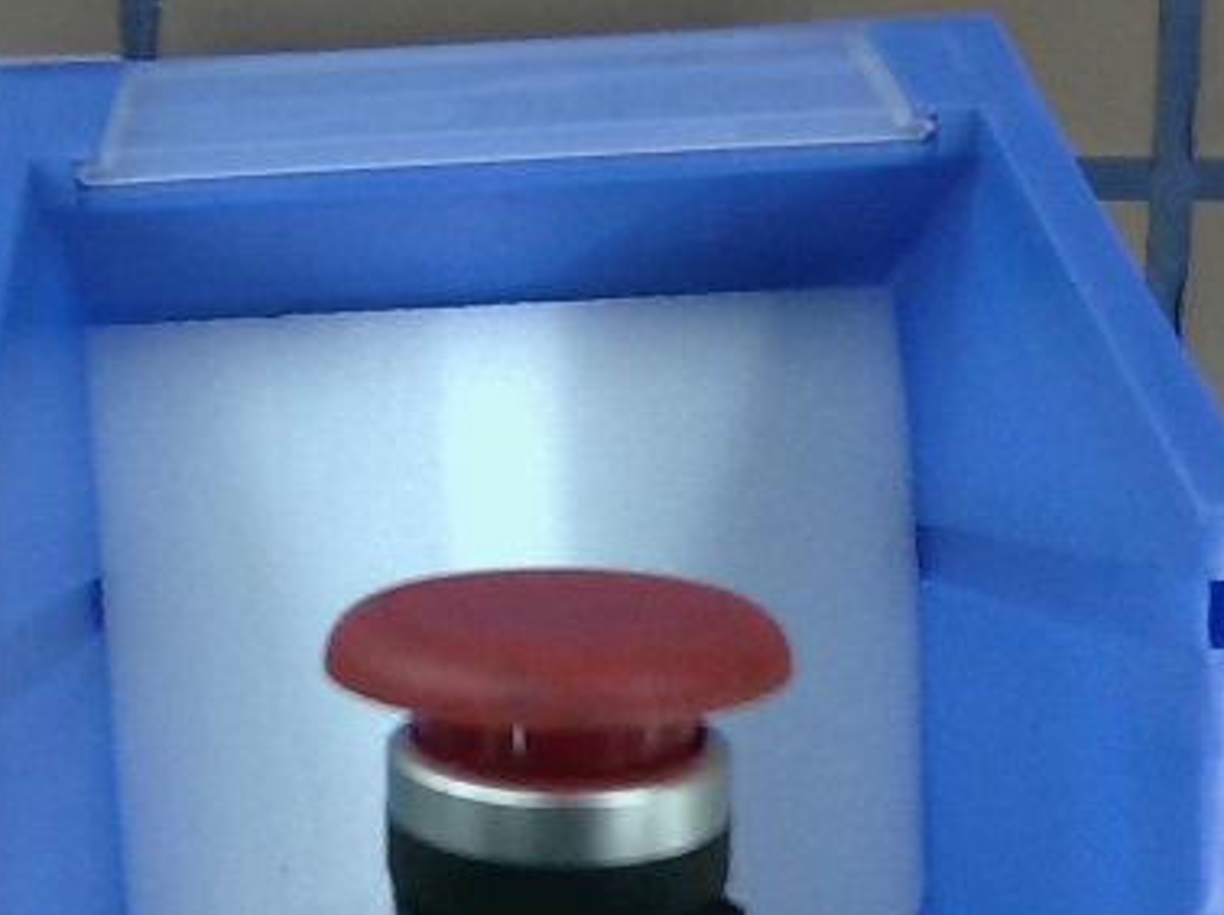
**Question:** Could the gripper sweep through the whole left half of the photo and hit the white foam?
**Answer:** yes

**Question:** Assuming the white foam and the red button near 534,673 were identical in real size, which would cover fewer pixels, the red button near 534,673 or the white foam?
**Answer:** the white foam

**Question:** In a depth map from this camera where larger values mean farther, would the red button near 534,673 have a smaller value than the white foam?
**Answer:** yes

**Question:** From the camera's view, would pushing the red button near 534,673 on its left side make it slide toward the white foam?
**Answer:** no

